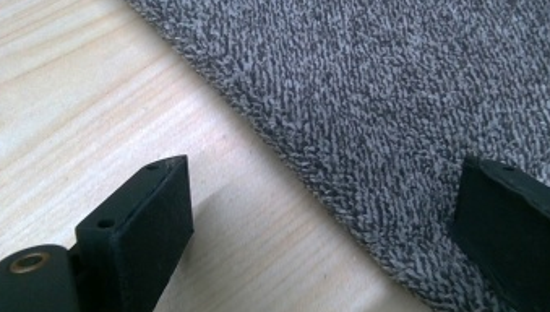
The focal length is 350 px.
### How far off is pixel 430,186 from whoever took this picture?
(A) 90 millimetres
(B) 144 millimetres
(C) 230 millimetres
A

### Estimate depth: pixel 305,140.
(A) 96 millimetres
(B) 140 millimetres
A

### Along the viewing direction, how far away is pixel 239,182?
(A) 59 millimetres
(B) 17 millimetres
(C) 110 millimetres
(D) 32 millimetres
C

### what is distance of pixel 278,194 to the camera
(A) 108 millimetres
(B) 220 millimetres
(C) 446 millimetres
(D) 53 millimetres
A

